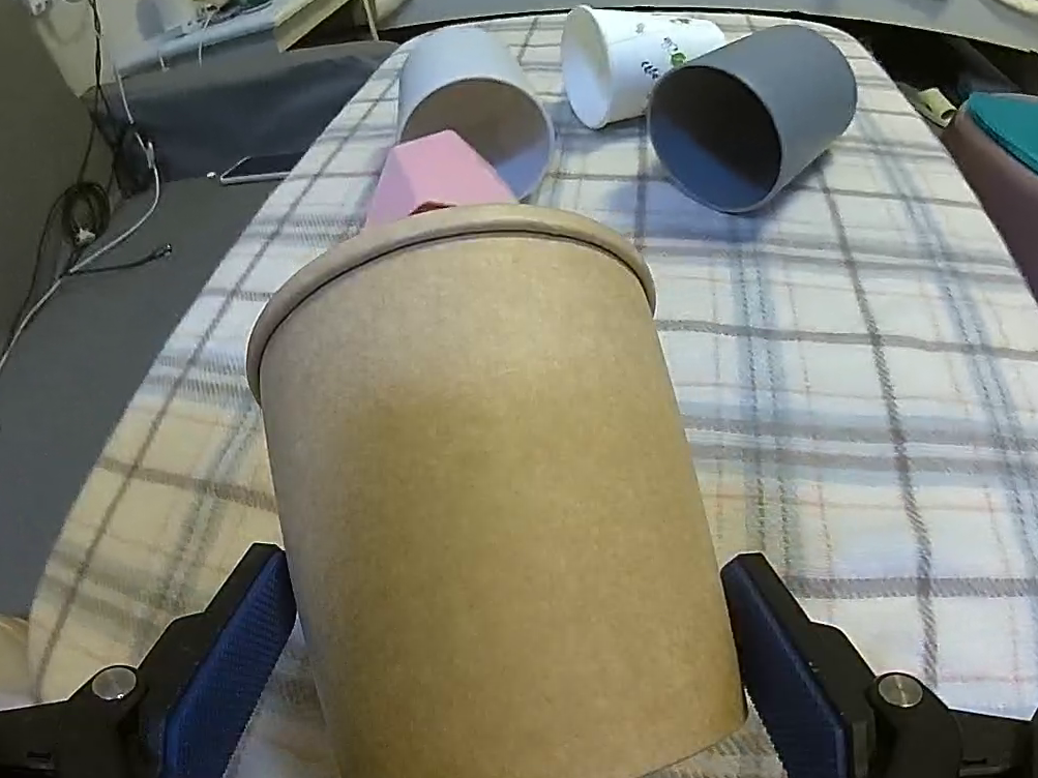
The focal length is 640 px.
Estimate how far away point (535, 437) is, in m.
0.090
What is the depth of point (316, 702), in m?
0.156
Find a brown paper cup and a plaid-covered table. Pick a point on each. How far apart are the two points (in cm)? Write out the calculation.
Brown paper cup: pixel (499, 496), depth ≈ 8.7 cm
Plaid-covered table: pixel (871, 434), depth ≈ 18.6 cm
Difference in the image plane ≈ 12.1 cm
Depth difference = 18.6 - 8.7 = 9.9 cm
Straight-line distance = √(difference in the image plane² + depth difference²) = √(12.1² + 9.9²) = 15.6 cm
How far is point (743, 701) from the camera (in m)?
0.089
